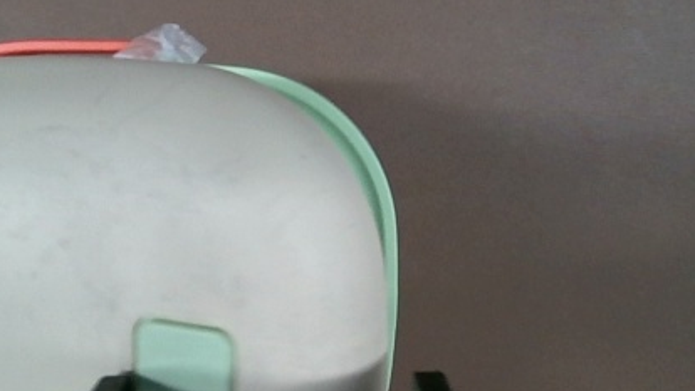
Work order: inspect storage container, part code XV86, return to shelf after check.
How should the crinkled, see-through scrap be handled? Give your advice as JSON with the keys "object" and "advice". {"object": "clear crinkled plastic", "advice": "Pinch it gently and lift slowly, since it looks thin and flimsy and may be attached to the strip beside it."}
how far is the spot at pixel (98, 292) away from the gripper tips
Give it in inches. No need to be exact. Tell me briefly. Estimated at 2 in.
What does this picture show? A pale grey, round-cornered object with green trim sits on a plain brown surface, with a bit of clear plastic and an orange-red strip at its upper edge.
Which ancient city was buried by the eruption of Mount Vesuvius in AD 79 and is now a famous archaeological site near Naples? The city was Pompeii.
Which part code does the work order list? The work order lists part code XV86.
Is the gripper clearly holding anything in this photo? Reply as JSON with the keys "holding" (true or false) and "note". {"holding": false, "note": "Only the dark tips at the bottom edge are visible, and nothing is clearly gripped between them."}
